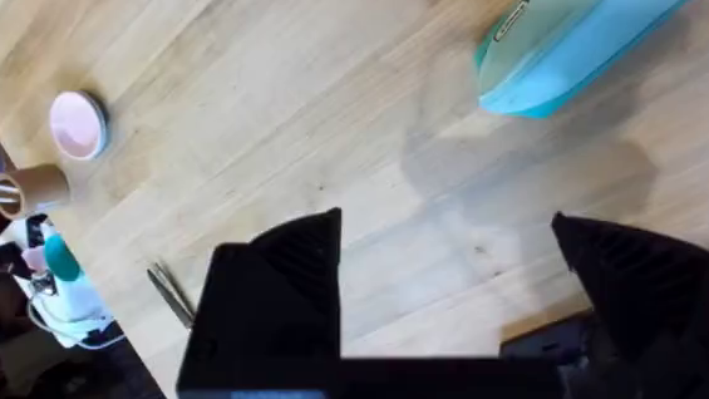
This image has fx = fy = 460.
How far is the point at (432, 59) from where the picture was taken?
about 391 mm
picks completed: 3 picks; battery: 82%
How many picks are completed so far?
3 picks
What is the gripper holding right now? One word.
Nothing
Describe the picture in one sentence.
A black gripper is over a light wood tabletop with a teal and light blue object at the top right, and a small pink round item, a brown cylinder and a thin dark metallic tool toward the left.
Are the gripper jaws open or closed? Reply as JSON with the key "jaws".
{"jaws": "open"}
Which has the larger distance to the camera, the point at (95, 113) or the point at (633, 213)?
the point at (95, 113)
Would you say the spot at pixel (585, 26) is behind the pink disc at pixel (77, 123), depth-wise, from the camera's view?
no
